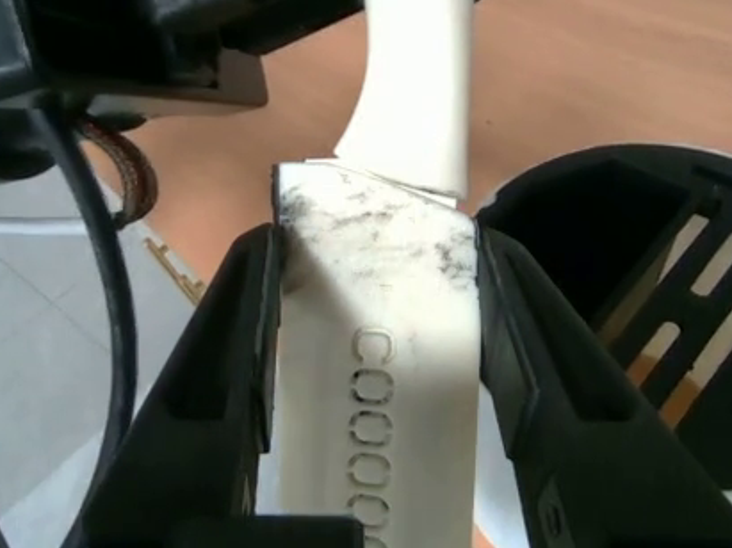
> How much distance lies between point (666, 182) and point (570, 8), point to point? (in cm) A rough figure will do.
53 centimeters
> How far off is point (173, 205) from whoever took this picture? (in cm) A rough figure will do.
62 centimeters
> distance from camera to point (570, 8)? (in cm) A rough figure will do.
68 centimeters
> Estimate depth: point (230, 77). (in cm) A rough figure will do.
16 centimeters
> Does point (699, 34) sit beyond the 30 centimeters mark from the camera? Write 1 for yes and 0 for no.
1
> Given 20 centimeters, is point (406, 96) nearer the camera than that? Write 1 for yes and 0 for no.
1
